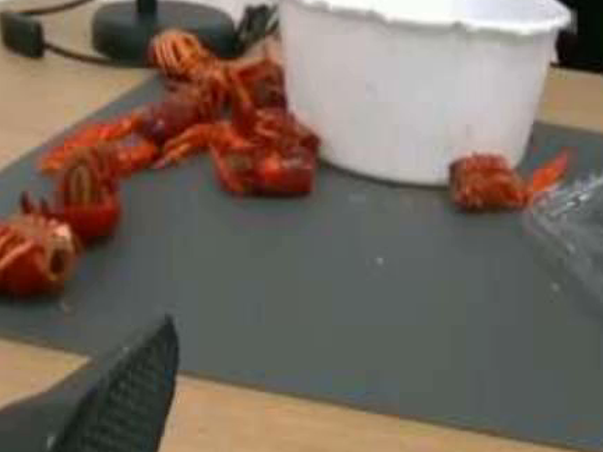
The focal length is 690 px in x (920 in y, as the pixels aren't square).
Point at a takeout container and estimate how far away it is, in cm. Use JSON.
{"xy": [415, 63], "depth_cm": 43.3}
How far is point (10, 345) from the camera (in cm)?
29.4
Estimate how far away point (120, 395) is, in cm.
9.8
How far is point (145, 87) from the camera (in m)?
0.595
